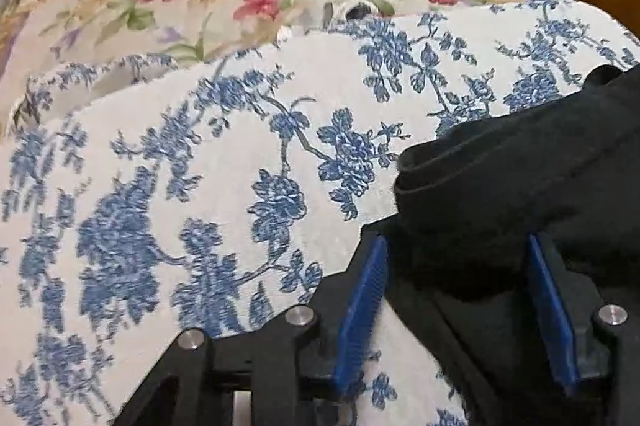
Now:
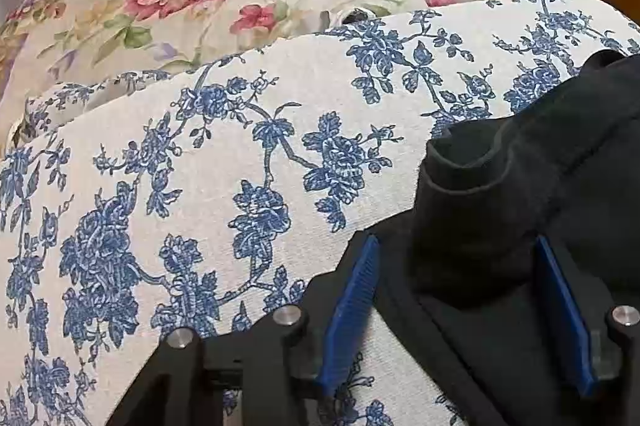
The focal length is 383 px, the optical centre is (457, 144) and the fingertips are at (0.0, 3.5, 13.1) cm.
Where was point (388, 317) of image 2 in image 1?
[395, 303]
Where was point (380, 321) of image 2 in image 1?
[387, 305]
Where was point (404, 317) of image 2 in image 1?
[409, 302]
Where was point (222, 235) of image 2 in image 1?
[241, 220]
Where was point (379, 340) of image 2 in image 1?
[389, 319]
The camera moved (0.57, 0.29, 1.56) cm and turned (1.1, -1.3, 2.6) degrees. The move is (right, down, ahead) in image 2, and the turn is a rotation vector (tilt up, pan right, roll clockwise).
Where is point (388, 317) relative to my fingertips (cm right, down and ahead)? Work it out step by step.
Match in image 1: (395, 303)
Lens distortion: significant, but it mostly cancels in the depth
Corrected for the turn = (395, 303) rotated by (-1.1, 1.3, -2.6) degrees = (411, 314)
Parallax in x = 411 − 388 = 23 px
Pixels from centre = 411 − 457 = -46 px
Depth = (focal length × move right − pixels from centre × move ahead) / parallax = (383 × 0.57 − (-46) × 1.56) / 23 = (218.31 − (-71.76)) / 23 = 290.07 / 23 = 12.6 cm
Right of the camera ≈ -2.5 cm
Down from the camera ≈ 6.2 cm
From the fingertips = (right, down, depth) − fingertips = (-2.5, 6.2, 12.6) − (0.0, 3.5, 13.1) = (-2.5, 2.7, -0.5) cm
Is that point where the fingertips would close? no
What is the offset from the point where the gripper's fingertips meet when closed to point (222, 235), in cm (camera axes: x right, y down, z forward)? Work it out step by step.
Match in image 1: (241, 220)
Lens distortion: too large to triangulate
Estimated depth ≈ 12.6 cm
Right of the camera ≈ -9.2 cm
Down from the camera ≈ 3.6 cm
From the fingertips = (right, down, depth) − fingertips = (-9.2, 3.6, 12.6) − (0.0, 3.5, 13.1) = (-9.2, 0.1, -0.5) cm
Is that point where the fingertips would close? no
